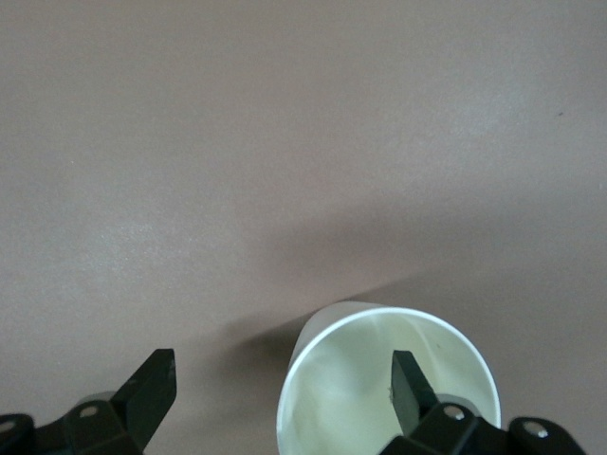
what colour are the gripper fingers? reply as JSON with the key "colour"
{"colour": "black"}
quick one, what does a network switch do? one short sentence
It forwards data between devices on the same local network.
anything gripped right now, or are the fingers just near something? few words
Nothing gripped, one finger inside the cup
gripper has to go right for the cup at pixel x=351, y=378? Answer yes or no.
Yes
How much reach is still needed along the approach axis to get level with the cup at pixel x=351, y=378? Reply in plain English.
39 mm ahead.
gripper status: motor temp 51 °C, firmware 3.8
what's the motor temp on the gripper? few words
51 °C
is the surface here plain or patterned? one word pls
Plain
